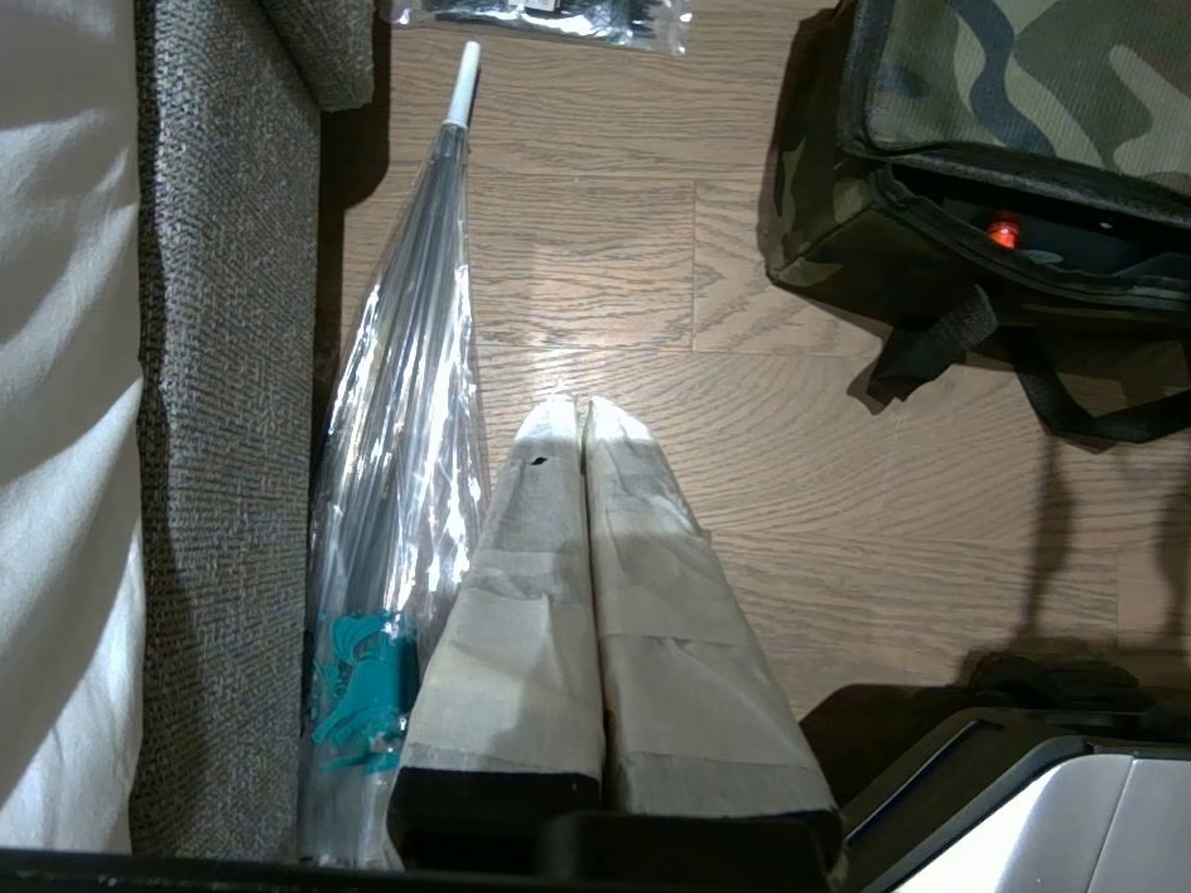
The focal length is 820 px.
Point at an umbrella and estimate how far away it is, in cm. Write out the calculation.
Position in the image: (401, 477)
Opposite edges: (326, 443), (484, 465)
Span in pixels = sqrt((484 - 326)^2 + (465 - 443)^2) = 160 px
True span: about 11.5 cm
Depth = focal length * true span / span in pixels = 820 * 11.5 / 160 = 58.9 cm
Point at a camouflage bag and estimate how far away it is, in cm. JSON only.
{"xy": [1040, 149], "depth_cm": 42.9}
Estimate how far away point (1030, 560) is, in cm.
59.9
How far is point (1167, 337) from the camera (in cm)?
49.3
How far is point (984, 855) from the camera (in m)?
0.346
